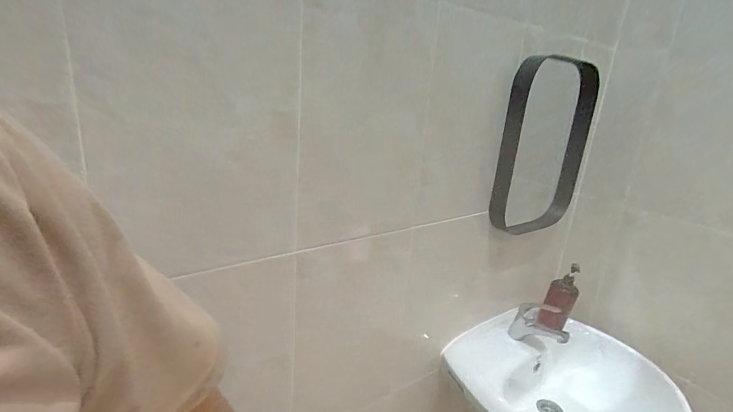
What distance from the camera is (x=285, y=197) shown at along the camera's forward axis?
57.1cm

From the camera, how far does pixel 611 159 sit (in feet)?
3.70

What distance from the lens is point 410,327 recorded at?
87.0cm

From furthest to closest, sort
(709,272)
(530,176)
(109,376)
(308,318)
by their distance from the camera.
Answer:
(530,176), (709,272), (308,318), (109,376)

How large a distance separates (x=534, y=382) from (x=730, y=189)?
0.69 m

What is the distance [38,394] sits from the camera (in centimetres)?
14.1

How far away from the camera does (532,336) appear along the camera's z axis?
964 mm

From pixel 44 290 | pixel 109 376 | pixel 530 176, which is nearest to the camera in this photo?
pixel 44 290

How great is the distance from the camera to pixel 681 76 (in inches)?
39.63

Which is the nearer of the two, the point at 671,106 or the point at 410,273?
the point at 410,273

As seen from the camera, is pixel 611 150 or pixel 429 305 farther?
pixel 611 150

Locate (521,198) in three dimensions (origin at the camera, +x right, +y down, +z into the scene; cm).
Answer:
(55.5, -2.6, 137.5)

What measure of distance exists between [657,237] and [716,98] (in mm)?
380

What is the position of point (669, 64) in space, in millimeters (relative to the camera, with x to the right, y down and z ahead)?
(799, -372, 1016)

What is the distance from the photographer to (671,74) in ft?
3.33

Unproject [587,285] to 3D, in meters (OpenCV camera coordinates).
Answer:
(0.686, 0.246, 1.198)

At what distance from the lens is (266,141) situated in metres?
0.54

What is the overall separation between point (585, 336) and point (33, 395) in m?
1.17

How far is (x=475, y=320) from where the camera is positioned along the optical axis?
100.7 centimetres

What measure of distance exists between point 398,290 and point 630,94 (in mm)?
869

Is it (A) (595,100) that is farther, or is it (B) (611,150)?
(B) (611,150)

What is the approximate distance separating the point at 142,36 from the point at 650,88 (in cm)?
120.4

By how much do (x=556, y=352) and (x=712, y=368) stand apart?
0.39 meters
